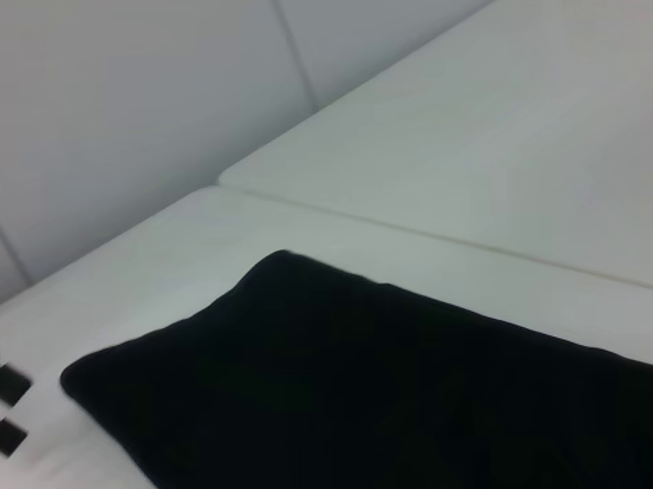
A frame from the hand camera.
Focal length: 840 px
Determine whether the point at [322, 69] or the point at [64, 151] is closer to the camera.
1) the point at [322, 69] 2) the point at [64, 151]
2
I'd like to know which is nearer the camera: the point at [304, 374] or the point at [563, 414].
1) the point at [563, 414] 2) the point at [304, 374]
1
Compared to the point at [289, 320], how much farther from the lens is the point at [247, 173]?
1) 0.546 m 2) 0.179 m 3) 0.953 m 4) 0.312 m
4
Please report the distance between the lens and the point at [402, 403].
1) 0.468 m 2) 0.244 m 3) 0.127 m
1
